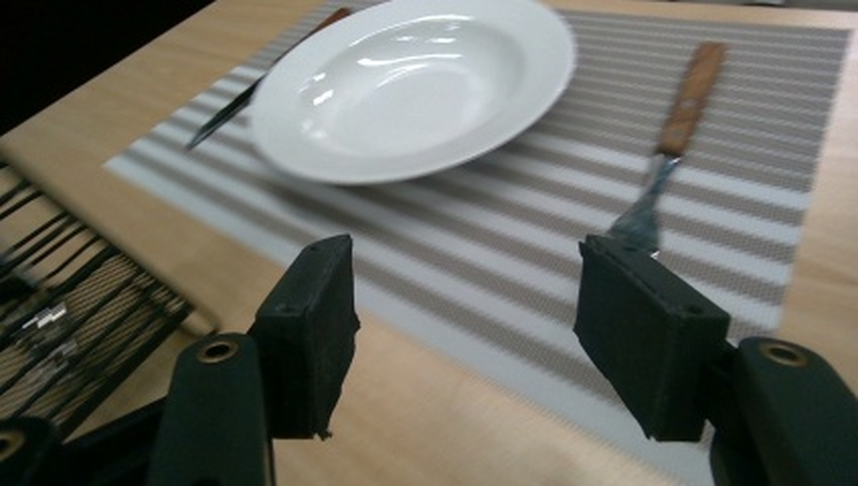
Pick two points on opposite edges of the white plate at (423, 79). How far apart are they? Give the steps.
Physical span ≈ 20.5 cm
Edges: (252, 132), (573, 40)
Apparent span = √((573 − 252)² + (132 − 40)²) = 334 px
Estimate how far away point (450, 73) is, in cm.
32.1
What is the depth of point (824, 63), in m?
0.256
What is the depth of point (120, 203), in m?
0.322
